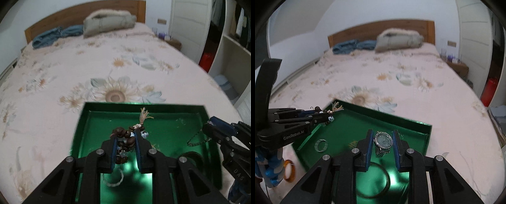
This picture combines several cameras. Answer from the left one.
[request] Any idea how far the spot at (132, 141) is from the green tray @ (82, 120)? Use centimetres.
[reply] 13.4
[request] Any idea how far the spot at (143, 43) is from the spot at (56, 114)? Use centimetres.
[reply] 66.9
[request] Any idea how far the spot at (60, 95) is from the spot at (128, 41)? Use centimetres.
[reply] 60.5
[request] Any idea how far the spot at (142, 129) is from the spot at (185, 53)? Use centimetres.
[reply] 151.0
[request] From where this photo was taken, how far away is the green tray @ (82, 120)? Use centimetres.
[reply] 19.5
